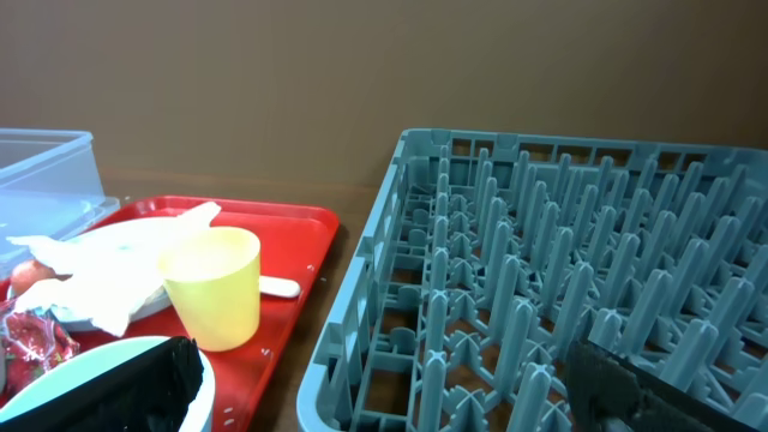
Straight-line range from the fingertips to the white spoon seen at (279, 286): 0.304 metres.
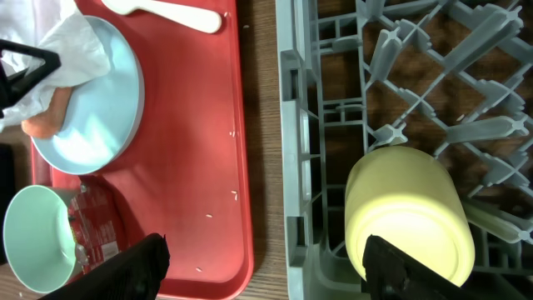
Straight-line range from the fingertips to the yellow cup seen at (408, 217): 0.076 metres.
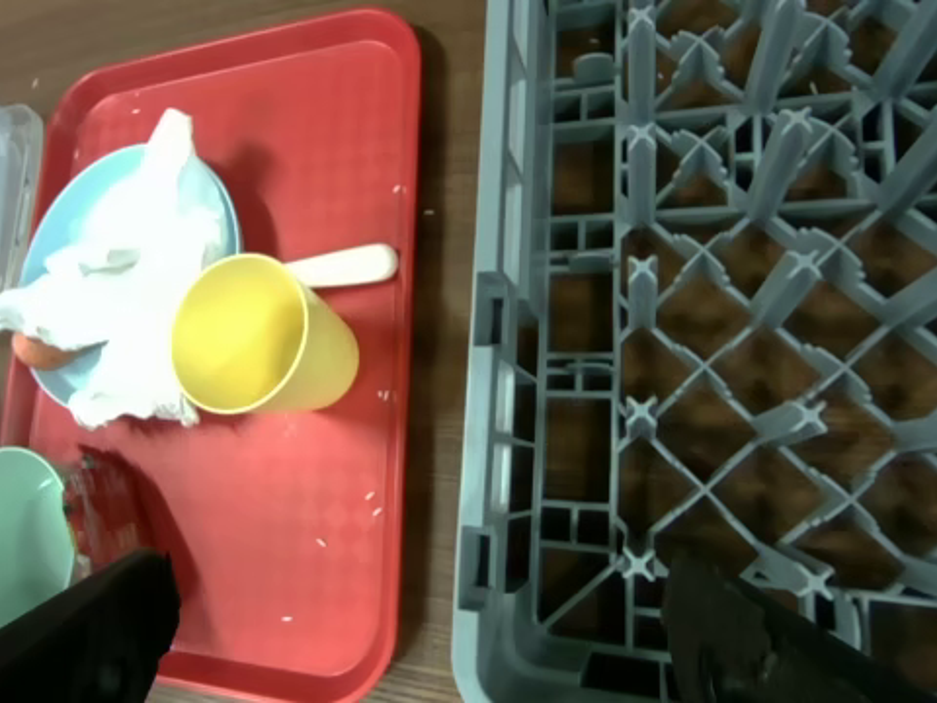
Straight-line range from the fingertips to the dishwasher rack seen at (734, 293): 0.248 metres.
